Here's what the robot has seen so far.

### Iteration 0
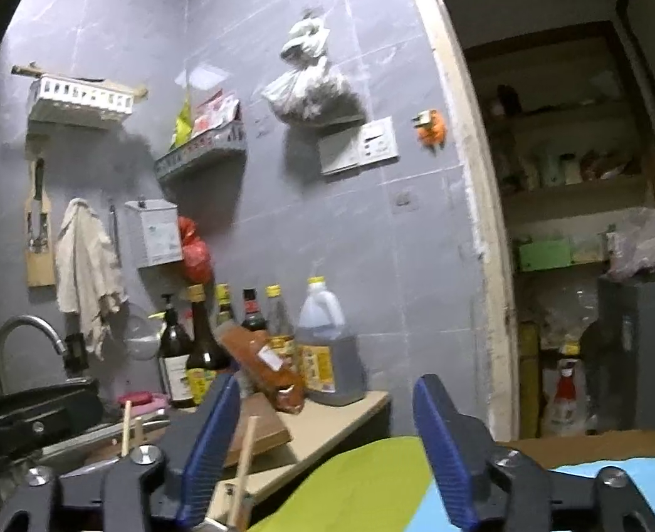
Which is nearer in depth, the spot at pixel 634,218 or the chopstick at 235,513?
the chopstick at 235,513
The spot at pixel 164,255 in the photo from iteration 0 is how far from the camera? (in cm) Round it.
88 centimeters
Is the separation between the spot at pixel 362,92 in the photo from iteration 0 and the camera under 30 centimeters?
no

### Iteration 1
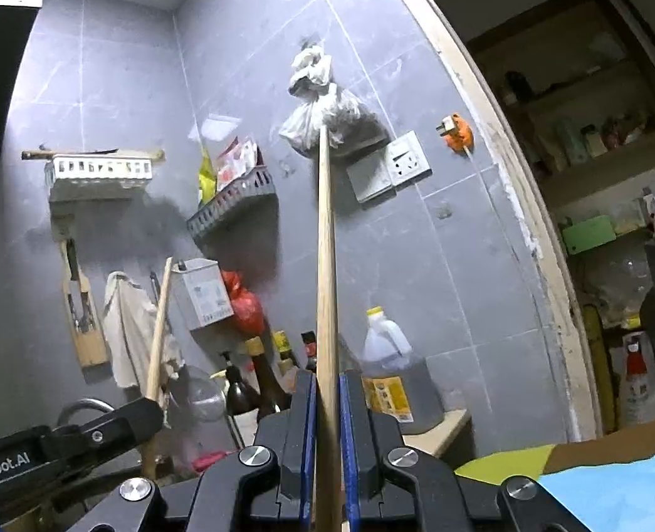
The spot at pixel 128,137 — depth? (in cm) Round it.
94 centimeters

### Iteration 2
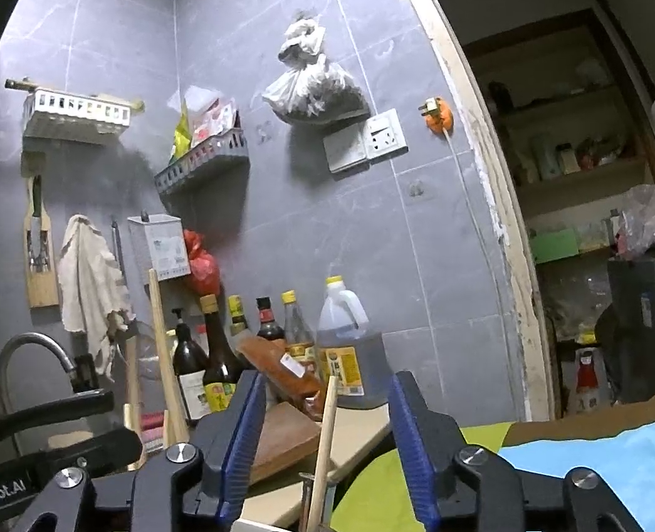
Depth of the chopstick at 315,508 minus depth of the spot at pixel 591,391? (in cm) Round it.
-113 centimeters

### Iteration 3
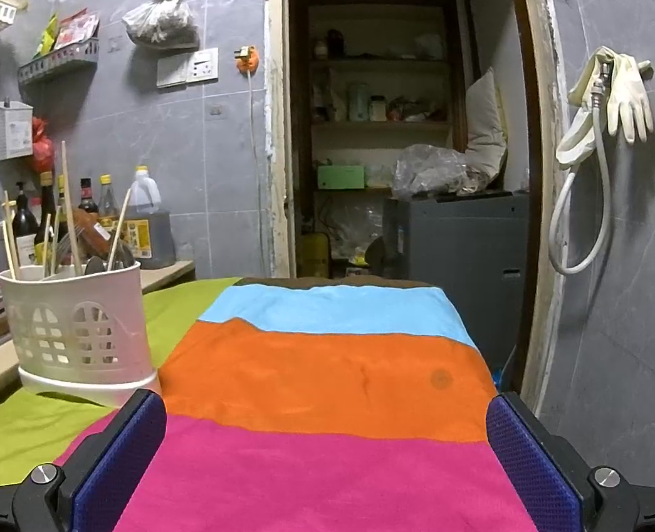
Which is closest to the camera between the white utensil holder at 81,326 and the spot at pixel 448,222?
the white utensil holder at 81,326
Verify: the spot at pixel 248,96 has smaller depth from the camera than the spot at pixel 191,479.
no
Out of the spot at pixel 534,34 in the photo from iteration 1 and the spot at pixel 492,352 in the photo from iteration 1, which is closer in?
the spot at pixel 492,352 in the photo from iteration 1
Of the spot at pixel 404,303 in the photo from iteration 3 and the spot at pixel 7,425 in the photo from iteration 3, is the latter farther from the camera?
no

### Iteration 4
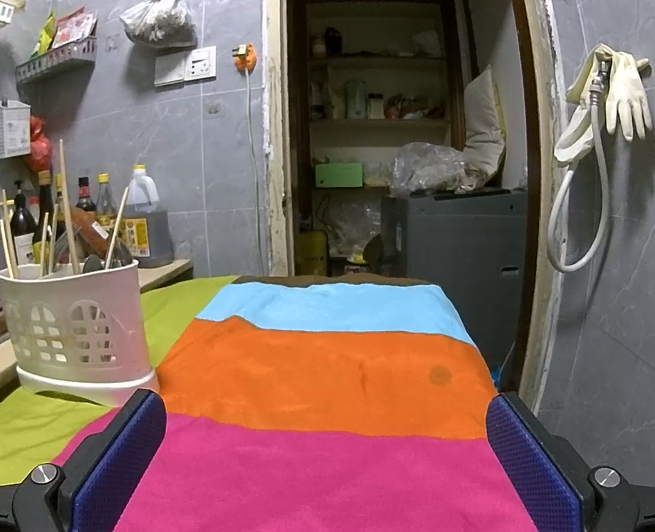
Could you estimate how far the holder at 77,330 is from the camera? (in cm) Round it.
29 centimeters
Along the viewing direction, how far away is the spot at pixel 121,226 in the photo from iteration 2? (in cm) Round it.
83 centimeters
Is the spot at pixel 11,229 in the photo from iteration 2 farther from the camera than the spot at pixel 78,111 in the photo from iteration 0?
no
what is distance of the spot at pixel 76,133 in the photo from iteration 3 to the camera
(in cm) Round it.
90 centimeters
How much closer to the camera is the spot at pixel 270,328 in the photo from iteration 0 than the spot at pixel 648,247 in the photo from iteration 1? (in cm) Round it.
14 centimeters
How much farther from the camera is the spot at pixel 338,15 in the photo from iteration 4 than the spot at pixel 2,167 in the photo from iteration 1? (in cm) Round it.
133 centimeters
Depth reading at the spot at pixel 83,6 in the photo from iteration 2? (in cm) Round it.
79 centimeters
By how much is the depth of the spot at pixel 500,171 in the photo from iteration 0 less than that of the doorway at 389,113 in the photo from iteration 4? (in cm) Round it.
29 centimeters
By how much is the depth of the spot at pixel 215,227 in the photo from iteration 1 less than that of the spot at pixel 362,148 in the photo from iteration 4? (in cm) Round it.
115 centimeters
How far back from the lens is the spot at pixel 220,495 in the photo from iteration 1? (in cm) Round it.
6 centimeters
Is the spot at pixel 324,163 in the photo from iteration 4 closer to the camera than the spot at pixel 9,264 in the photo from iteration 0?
no
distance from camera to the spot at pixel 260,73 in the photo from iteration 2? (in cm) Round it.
89 centimeters
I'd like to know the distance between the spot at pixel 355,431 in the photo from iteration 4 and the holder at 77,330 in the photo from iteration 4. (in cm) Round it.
26 centimeters
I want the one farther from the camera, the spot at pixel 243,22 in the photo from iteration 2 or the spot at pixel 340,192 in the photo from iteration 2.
the spot at pixel 243,22 in the photo from iteration 2
